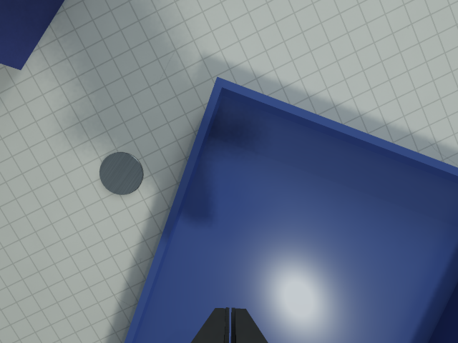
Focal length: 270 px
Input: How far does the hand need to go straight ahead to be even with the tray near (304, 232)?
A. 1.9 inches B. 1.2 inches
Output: A
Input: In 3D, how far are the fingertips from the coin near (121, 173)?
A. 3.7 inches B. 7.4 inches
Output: A
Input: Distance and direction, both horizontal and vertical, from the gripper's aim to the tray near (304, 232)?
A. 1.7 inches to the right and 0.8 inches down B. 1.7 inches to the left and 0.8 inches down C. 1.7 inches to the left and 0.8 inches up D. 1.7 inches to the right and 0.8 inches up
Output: D
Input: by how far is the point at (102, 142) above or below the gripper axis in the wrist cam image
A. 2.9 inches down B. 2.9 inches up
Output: B
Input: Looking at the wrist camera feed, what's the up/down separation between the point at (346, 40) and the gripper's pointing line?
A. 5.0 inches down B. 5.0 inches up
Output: B
